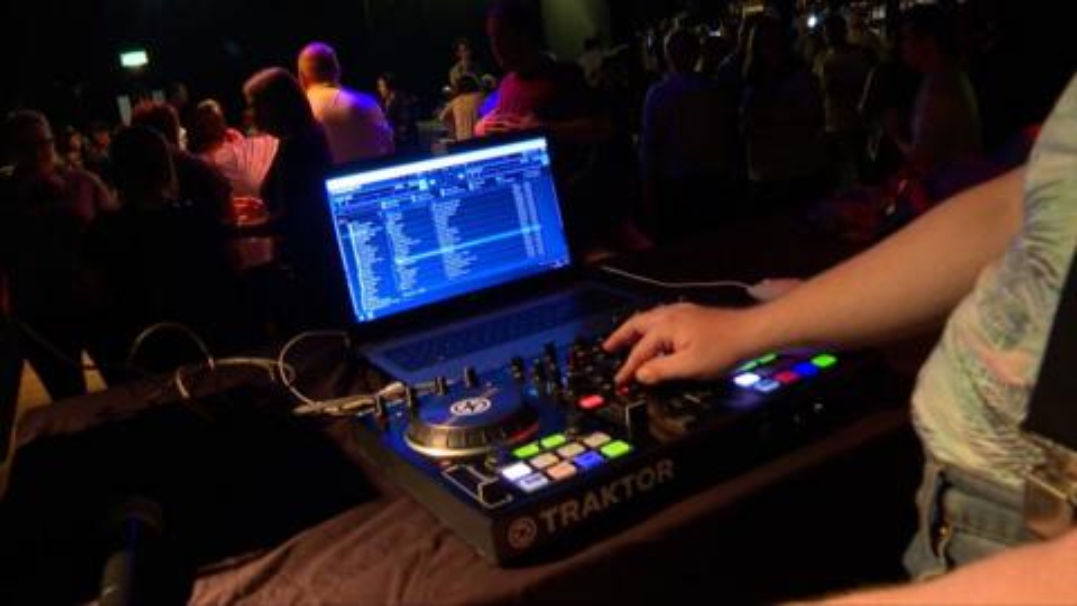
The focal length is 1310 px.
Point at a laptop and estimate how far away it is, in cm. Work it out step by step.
Pixel: (463, 259)
Edge pixels: (333, 221), (631, 308)
Apparent size = sqrt((631 - 333)**2 + (308 - 221)**2) = 310 px
True size ~ 44.7 cm
Distance from the camera = focal length * true size / apparent size = 1310 * 44.7 / 310 = 188.9 cm
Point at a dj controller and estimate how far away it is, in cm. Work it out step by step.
Pixel: (595, 438)
Edge pixels: (384, 470), (864, 402)
Apparent size = sqrt((864 - 384)**2 + (470 - 402)**2) = 485 px
True size ~ 54.7 cm
Distance from the camera = focal length * true size / apparent size = 1310 * 54.7 / 485 = 147.7 cm
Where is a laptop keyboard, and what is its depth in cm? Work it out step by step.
Pixel: (505, 328)
Edge pixels: (389, 357), (631, 299)
Apparent size = sqrt((631 - 389)**2 + (357 - 299)**2) = 249 px
True size ~ 35.1 cm
Distance from the camera = focal length * true size / apparent size = 1310 * 35.1 / 249 = 184.7 cm
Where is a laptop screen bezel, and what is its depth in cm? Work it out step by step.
Pixel: (458, 299)
Edge pixels: (342, 270), (564, 223)
Apparent size = sqrt((564 - 342)**2 + (270 - 223)**2) = 227 px
True size ~ 33.3 cm
Distance from the camera = focal length * true size / apparent size = 1310 * 33.3 / 227 = 192.2 cm
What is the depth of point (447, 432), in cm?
146.7
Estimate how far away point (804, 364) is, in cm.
156.5
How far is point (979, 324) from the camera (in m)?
1.30
